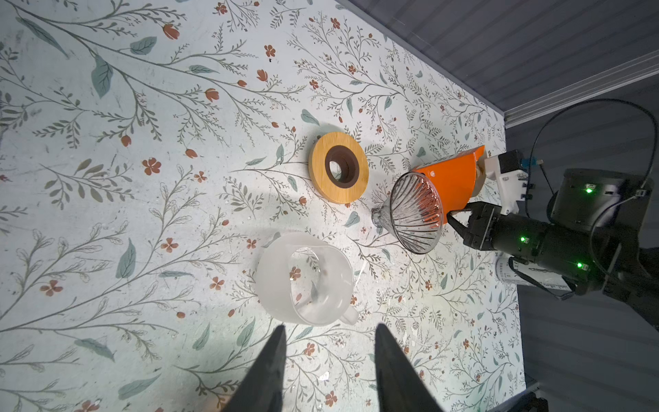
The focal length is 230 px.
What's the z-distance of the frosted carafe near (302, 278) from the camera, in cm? 31.6 centimetres
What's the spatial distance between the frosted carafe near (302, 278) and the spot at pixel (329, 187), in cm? 12.3 centimetres
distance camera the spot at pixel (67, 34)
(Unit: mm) 220 millimetres
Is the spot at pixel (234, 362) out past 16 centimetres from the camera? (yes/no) yes
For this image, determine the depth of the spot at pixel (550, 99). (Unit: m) 0.666 metres
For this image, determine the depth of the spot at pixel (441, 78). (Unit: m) 0.549 metres
